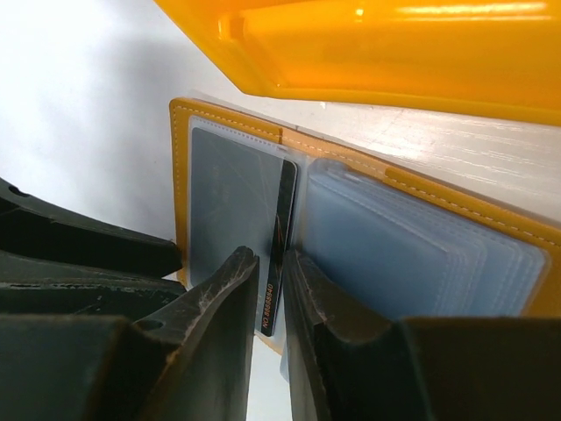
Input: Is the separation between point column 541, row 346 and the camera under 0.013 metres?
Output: no
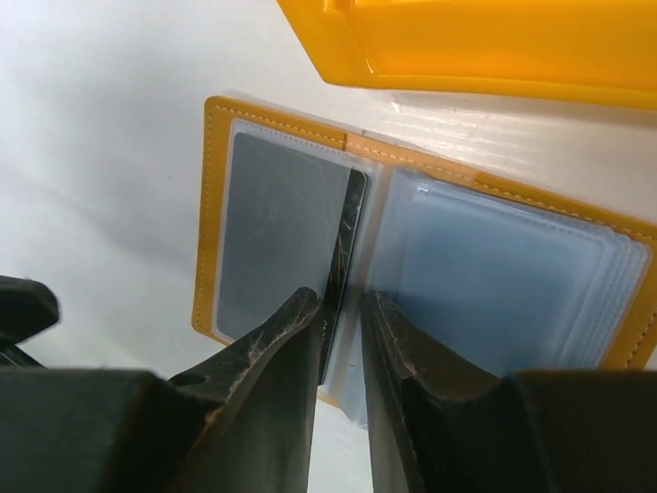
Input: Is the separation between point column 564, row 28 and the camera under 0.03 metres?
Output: no
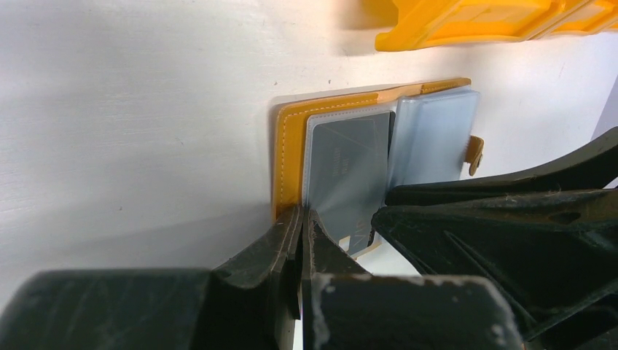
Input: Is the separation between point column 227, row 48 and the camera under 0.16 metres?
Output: yes
